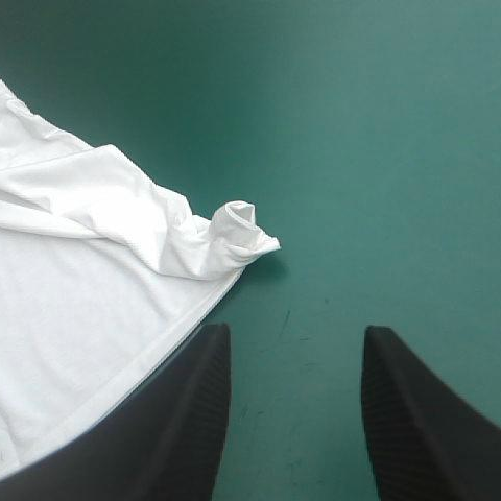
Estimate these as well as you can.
Would lining up on the T-shirt at pixel (50, 283) mean heading right? Answer: No
i need the depth for the T-shirt at pixel (50, 283)
Report lengths in cm. Answer: 48.3 cm
